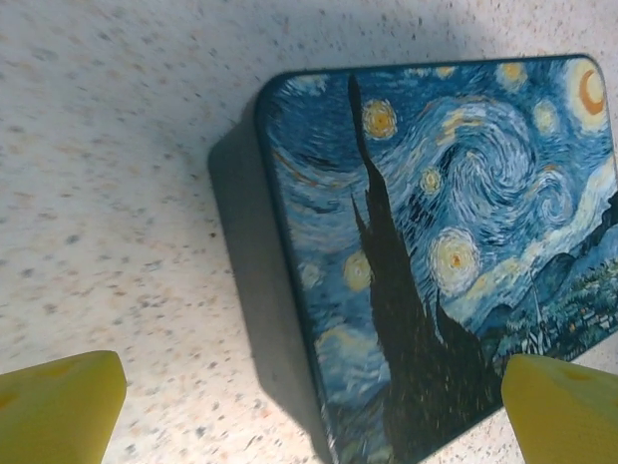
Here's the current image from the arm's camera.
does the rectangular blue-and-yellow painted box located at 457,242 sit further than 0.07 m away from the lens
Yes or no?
yes
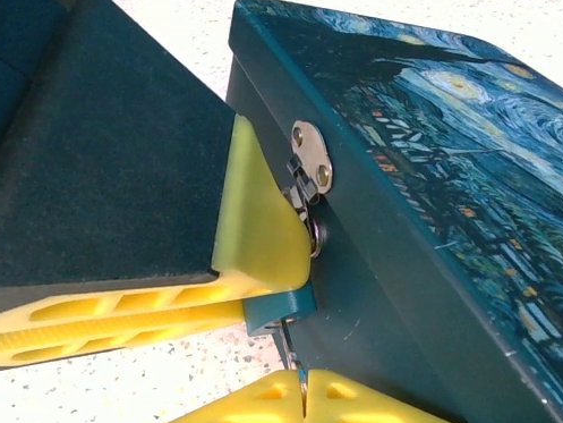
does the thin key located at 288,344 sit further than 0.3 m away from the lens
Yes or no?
no
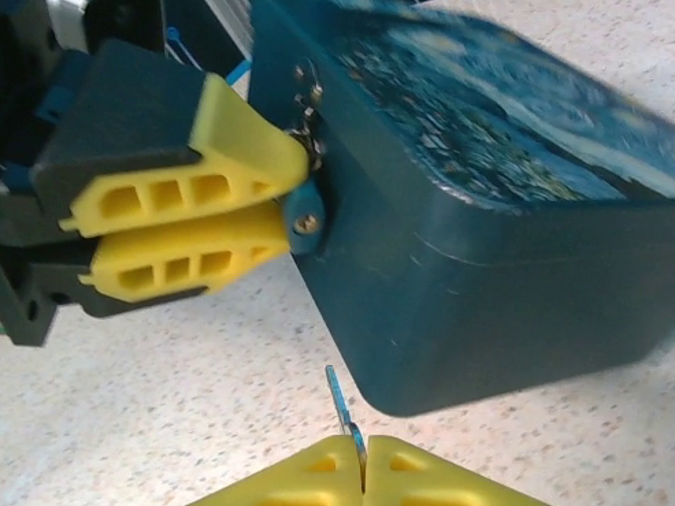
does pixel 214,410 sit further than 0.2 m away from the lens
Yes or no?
yes
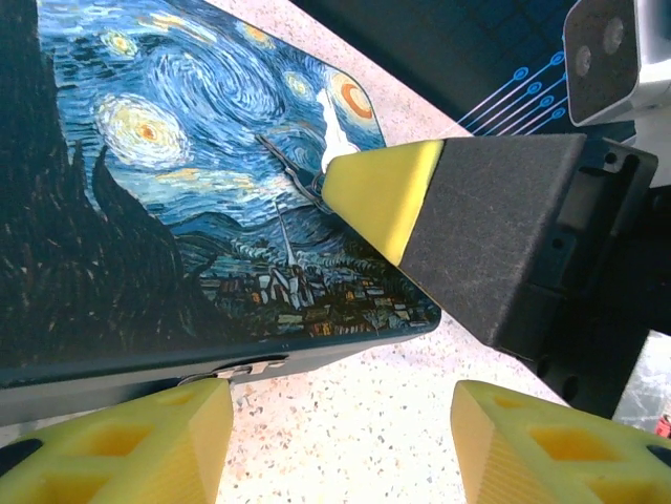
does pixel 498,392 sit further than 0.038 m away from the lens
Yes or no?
yes
